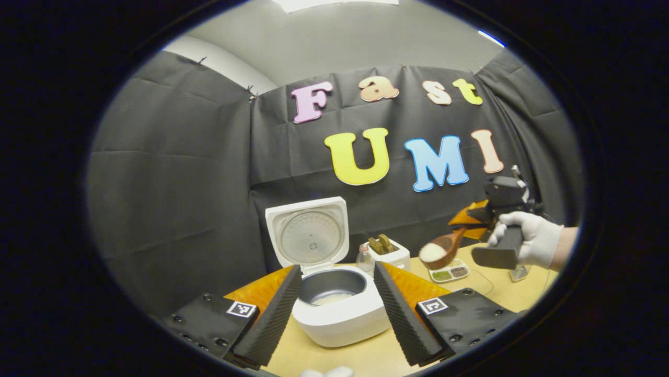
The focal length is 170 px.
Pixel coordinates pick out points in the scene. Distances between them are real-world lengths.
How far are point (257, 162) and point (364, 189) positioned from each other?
27.92 inches

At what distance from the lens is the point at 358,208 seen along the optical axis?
0.912m

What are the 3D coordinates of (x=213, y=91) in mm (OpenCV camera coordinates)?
(-775, -721, 665)

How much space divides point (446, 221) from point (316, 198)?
2.556 feet

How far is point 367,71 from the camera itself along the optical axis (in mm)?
884

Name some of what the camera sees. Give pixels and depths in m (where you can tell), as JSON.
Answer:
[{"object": "brown wooden spoon", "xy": [441, 250]}, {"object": "grey inner pot", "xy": [332, 287], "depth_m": 0.547}, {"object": "white rice cooker", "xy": [339, 306], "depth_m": 0.303}, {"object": "yellow table", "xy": [502, 293]}]

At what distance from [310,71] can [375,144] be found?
2.321m

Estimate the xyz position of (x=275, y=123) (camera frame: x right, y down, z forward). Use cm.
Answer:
(-40.2, -52.7, 100.8)

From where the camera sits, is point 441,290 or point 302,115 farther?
point 302,115

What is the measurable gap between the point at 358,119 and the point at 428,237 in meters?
0.901

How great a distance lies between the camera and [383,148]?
86.4 cm

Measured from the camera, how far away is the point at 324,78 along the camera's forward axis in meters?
0.970

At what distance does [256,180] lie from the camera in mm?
999

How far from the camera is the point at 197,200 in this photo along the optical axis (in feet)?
1.993

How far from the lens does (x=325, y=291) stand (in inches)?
21.19

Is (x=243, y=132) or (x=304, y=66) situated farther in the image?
(x=304, y=66)

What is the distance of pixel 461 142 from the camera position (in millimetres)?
740

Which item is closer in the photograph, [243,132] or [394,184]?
[394,184]
